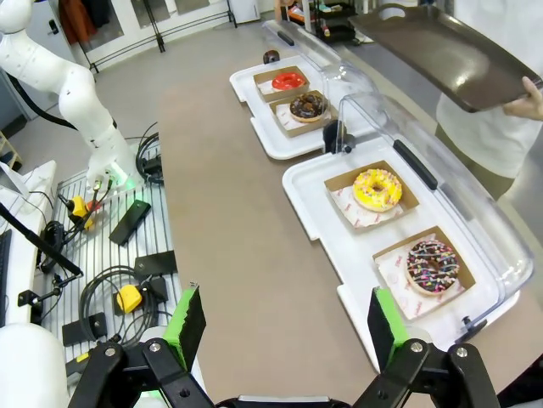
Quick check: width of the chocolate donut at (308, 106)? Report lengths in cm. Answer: 8.3
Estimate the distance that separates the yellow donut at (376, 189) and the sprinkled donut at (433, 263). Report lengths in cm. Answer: 18.8
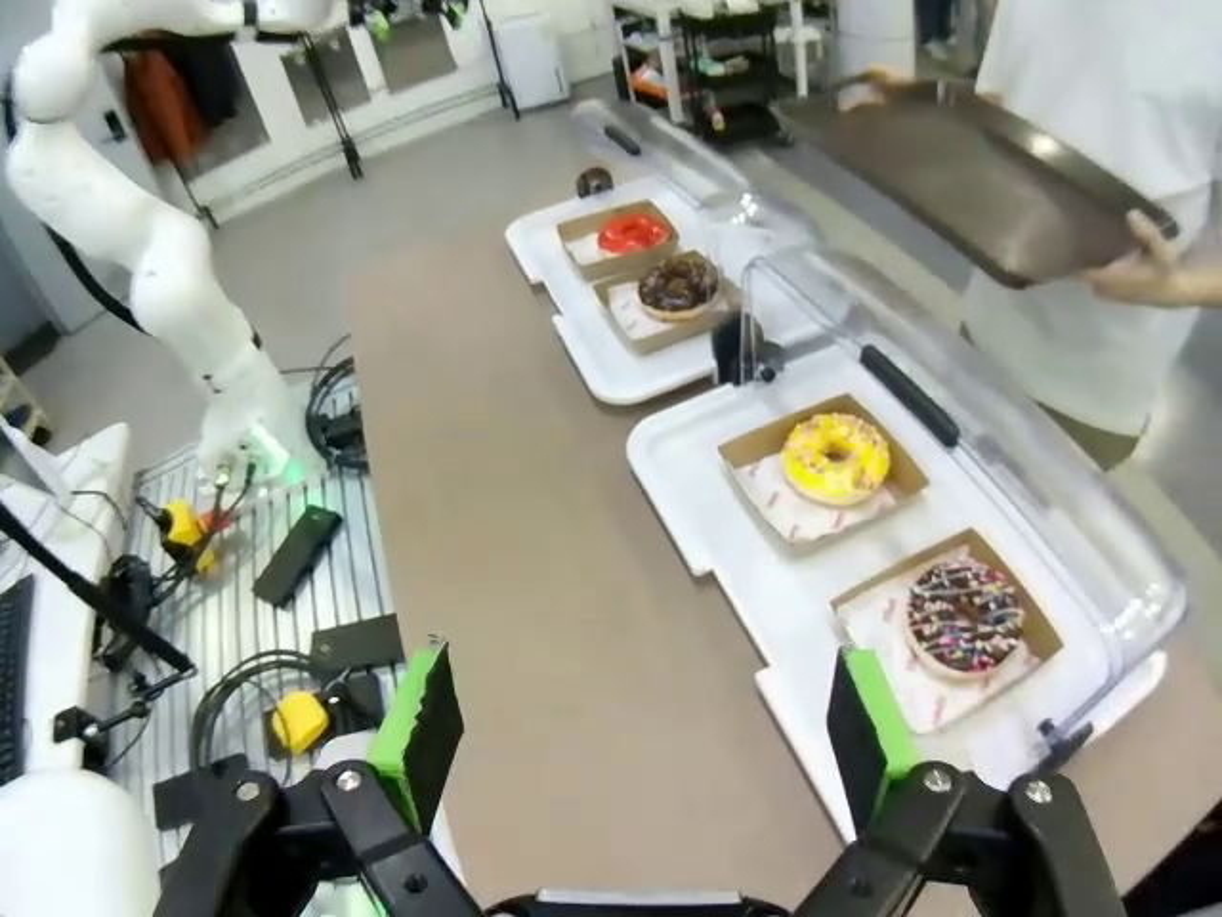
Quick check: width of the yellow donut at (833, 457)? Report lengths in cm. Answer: 9.5
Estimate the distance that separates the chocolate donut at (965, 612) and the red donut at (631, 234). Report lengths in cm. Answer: 63.7
